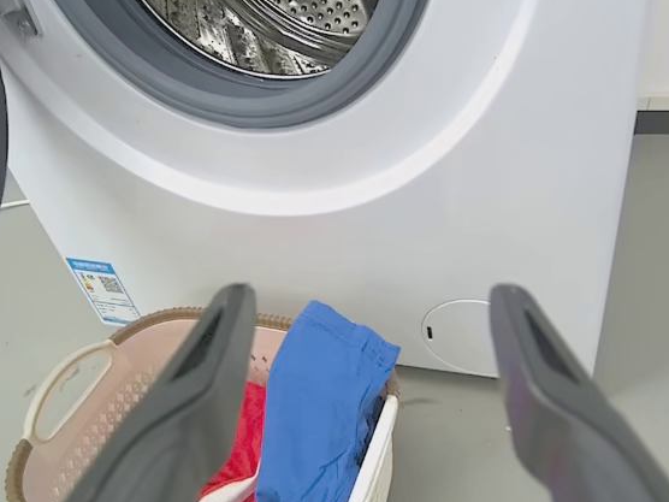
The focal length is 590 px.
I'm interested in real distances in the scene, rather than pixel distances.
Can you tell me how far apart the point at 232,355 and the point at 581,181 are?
16.02 inches

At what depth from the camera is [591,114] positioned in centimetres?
40.8

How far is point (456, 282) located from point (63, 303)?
636 millimetres

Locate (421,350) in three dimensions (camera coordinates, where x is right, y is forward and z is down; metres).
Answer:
(0.092, 0.625, 0.106)

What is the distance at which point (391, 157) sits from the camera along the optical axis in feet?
1.647

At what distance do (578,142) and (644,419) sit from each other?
12.64 inches

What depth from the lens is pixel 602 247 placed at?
1.557ft

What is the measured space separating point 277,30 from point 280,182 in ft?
1.096

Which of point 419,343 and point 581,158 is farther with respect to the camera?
point 419,343

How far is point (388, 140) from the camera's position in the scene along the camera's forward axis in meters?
0.495

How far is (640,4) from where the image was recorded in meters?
0.355

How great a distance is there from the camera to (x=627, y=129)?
408mm

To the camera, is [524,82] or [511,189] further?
[511,189]

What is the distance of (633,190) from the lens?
0.882m

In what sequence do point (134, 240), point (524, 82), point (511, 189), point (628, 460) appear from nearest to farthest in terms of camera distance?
1. point (628, 460)
2. point (524, 82)
3. point (511, 189)
4. point (134, 240)

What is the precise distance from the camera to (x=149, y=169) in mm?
595

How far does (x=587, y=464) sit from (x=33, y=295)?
1.002 metres

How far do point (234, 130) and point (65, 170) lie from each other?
204mm

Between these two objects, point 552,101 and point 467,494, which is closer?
point 552,101

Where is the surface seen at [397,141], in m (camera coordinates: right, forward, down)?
(0.052, 0.493, -0.090)

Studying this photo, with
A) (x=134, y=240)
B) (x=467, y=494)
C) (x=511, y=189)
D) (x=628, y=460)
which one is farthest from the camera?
(x=134, y=240)

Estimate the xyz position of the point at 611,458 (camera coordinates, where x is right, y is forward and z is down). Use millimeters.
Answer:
(36, 74, 27)

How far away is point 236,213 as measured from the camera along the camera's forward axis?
0.582 m
